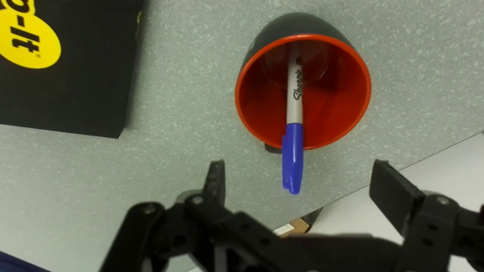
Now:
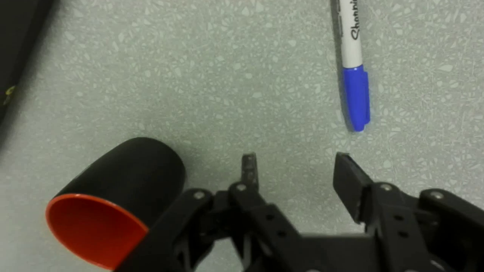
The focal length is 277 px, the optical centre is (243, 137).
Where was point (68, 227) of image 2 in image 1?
[252, 118]
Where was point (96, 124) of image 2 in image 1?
[226, 24]
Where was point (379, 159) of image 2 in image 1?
out of view
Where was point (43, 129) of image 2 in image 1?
[173, 60]
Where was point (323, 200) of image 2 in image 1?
out of view
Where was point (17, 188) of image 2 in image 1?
[157, 149]
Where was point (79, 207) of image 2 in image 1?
[251, 99]
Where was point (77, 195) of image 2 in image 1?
[274, 42]
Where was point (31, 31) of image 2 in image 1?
out of view
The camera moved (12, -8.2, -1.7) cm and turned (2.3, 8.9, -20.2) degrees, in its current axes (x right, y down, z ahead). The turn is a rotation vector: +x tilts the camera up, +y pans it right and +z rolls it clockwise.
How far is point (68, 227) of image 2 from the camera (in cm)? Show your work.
In image 1: (252, 118)
Lens distortion: small
Corrected for the turn = (252, 118) rotated by (-2.3, -8.9, 20.2) degrees = (214, 126)
Parallax in x = 214 - 68 = 146 px
Pixels from centre = 214 - 243 = -29 px
Depth = (focal length * move right - pixels from centre * move ahead) / parallax = (277 * 12 - (-29) * (-1.7)) / 146 = (3324 - 49.3) / 146 = 3274.7 / 146 = 22.4 cm
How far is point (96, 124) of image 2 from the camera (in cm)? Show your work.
In image 1: (226, 24)
Lens distortion: small
Corrected for the turn = (226, 24) rotated by (-2.3, -8.9, 20.2) degrees = (222, 29)
Parallax in x = 222 - 96 = 126 px
Pixels from centre = 222 - 243 = -21 px
Depth = (focal length * move right - pixels from centre * move ahead) / parallax = (277 * 12 - (-21) * (-1.7)) / 126 = (3324 - 35.7) / 126 = 3288.3 / 126 = 26.1 cm
